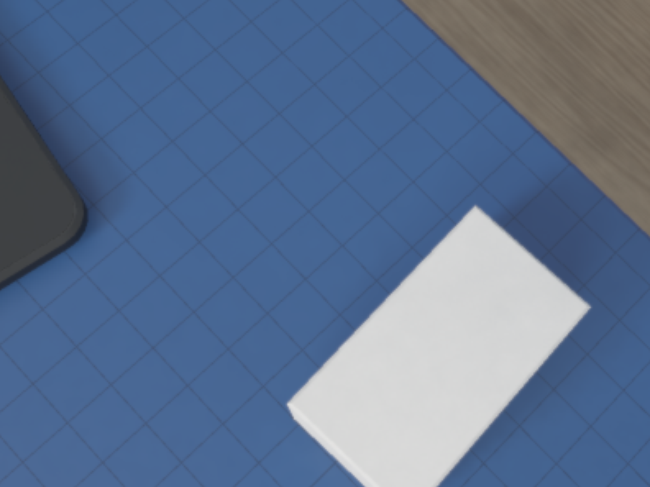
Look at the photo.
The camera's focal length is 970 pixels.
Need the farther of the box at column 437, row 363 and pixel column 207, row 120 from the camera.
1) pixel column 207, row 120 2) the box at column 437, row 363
1) pixel column 207, row 120
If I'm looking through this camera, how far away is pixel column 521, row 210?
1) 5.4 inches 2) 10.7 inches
2) 10.7 inches
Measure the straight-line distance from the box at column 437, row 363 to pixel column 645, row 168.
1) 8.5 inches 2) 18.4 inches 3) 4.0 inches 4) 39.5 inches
4) 39.5 inches
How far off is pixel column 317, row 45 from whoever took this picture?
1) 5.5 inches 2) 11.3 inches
2) 11.3 inches
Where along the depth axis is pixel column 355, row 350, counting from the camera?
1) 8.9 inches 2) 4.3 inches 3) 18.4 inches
1) 8.9 inches
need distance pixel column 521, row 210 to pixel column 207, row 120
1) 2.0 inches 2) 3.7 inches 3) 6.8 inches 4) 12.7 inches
2) 3.7 inches
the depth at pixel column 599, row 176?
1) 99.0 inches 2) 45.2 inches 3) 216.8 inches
2) 45.2 inches
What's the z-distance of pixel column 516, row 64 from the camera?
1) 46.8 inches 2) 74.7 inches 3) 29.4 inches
1) 46.8 inches
